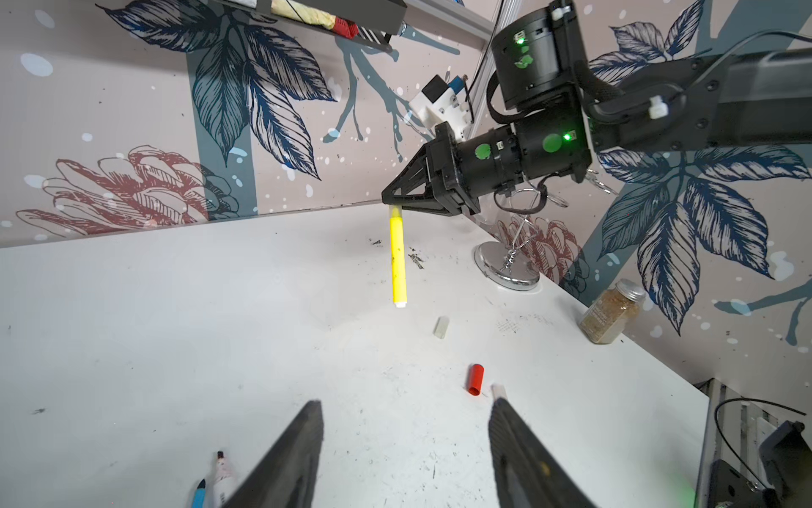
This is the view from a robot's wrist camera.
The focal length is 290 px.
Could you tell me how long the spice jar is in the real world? 12.1 centimetres
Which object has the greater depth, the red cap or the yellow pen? the red cap
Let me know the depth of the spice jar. 50.0 centimetres
